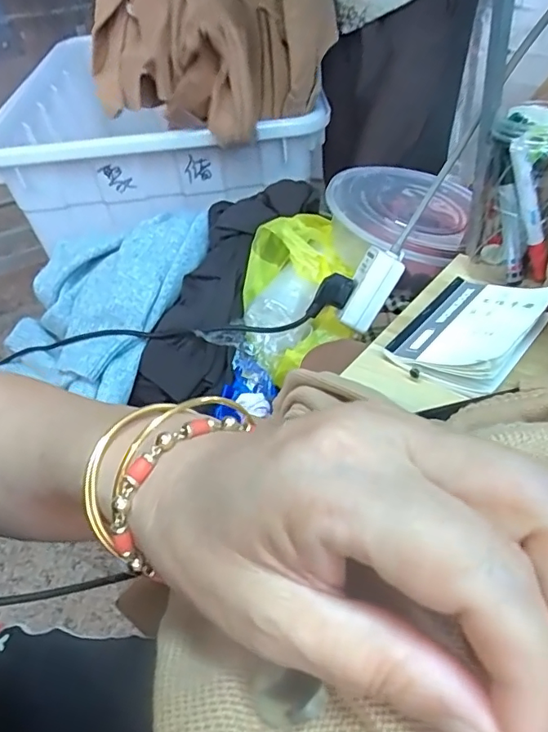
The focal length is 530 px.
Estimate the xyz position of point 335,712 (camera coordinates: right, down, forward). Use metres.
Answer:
(0.016, 0.092, 0.134)

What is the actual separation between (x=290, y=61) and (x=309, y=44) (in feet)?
0.164

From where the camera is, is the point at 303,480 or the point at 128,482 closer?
the point at 303,480

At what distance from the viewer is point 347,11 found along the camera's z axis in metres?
1.064

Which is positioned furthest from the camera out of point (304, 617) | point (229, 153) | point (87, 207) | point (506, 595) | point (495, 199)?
point (87, 207)

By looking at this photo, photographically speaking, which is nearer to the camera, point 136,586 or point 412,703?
point 412,703

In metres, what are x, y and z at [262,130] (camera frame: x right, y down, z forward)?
(-0.021, -0.461, 1.089)

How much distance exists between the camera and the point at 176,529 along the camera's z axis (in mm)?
141

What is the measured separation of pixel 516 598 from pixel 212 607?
72 mm

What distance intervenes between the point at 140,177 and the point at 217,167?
170 millimetres

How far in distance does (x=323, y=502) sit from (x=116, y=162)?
1.168 metres

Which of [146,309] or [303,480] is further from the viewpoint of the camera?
[146,309]

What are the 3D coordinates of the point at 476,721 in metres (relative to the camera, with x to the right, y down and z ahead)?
(0.041, 0.073, 0.102)

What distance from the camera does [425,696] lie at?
10.8cm

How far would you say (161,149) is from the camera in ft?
3.656

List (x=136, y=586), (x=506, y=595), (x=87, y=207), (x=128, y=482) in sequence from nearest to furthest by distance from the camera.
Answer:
(x=506, y=595) → (x=128, y=482) → (x=136, y=586) → (x=87, y=207)

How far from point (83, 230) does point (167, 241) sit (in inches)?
22.89

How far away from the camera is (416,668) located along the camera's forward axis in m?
0.109

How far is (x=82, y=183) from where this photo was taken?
46.66 inches

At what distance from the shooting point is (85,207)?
121.2 centimetres

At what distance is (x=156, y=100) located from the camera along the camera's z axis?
1016 millimetres

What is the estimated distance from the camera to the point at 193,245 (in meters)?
0.738
